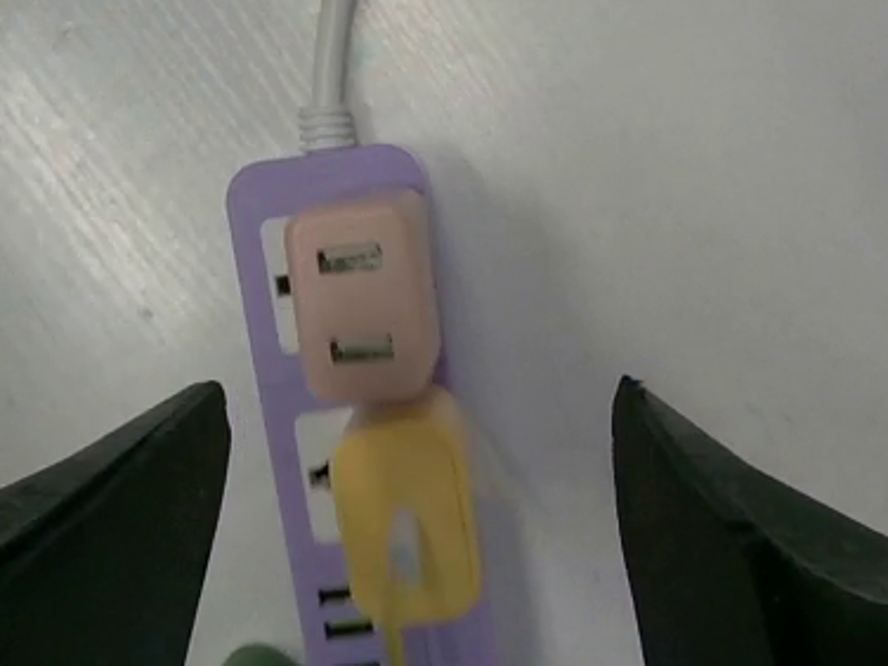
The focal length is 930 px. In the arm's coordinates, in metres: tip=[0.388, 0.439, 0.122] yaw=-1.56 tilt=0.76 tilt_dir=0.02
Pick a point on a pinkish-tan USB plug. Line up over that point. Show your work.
Pinkish-tan USB plug: pixel (360, 253)
Spot straight below the gripper: (424, 363)
Error right in the image ≈ -0.012 m
Error up in the image ≈ 0.022 m
Image right, in the arm's axes = (cos(yaw), sin(yaw)) = (cos(-1.56), sin(-1.56)) = (0.011, -1.000)
Image up, in the arm's axes = (-sin(yaw), cos(yaw)) = (1.000, 0.011)
Move = error right × image right + error up × image up = -0.012 × (0.011, -1.000) + 0.022 × (1.000, 0.011) = (0.022, 0.012) m
Goal = tip + move = (0.388, 0.439) + (0.022, 0.012) = (0.410, 0.451) m
Distance to move = √(0.022² + 0.012²) = 0.025 m
Lined up before moving (within 0.02 m)? 0.025 ≥ 0.02, so no
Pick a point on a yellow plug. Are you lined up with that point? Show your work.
Yellow plug: pixel (400, 461)
Spot straight below the gripper: (424, 363)
Error right in the image ≈ -0.005 m
Error up in the image ≈ -0.021 m
Image right, in the arm's axes = (cos(yaw), sin(yaw)) = (cos(-1.56), sin(-1.56)) = (0.011, -1.000)
Image up, in the arm's axes = (-sin(yaw), cos(yaw)) = (1.000, 0.011)
Move = error right × image right + error up × image up = -0.005 × (0.011, -1.000) + (-0.021) × (1.000, 0.011) = (-0.021, 0.005) m
Goal = tip + move = (0.388, 0.439) + (-0.021, 0.005) = (0.367, 0.444) m
Distance to move = √((-0.021)² + 0.005²) = 0.022 m
Lined up (within 0.02 m)? 0.022 ≥ 0.02, so no
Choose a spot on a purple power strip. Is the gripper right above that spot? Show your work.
Purple power strip: pixel (454, 662)
Spot straight below the gripper: (424, 363)
Error right in the image ≈ 0.006 m
Error up in the image ≈ -0.088 m
Image right, in the arm's axes = (cos(yaw), sin(yaw)) = (cos(-1.56), sin(-1.56)) = (0.011, -1.000)
Image up, in the arm's axes = (-sin(yaw), cos(yaw)) = (1.000, 0.011)
Move = error right × image right + error up × image up = 0.006 × (0.011, -1.000) + (-0.088) × (1.000, 0.011) = (-0.088, -0.007) m
Goal = tip + move = (0.388, 0.439) + (-0.088, -0.007) = (0.300, 0.432) m
Distance to move = √((-0.088)² + (-0.007)²) = 0.088 m
Lined up (within 0.02 m)? 0.088 ≥ 0.02, so no
